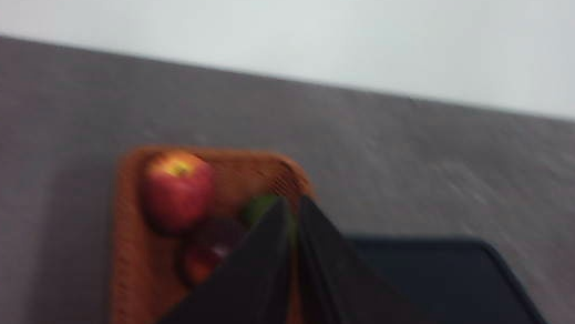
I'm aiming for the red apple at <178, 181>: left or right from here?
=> left
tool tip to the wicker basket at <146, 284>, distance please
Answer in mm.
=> 360
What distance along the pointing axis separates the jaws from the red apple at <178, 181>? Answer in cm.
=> 30
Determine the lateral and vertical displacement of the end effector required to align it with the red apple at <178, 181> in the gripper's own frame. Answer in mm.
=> left: 108, down: 171
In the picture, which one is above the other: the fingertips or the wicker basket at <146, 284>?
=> the fingertips
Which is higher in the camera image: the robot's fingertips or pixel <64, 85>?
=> pixel <64, 85>
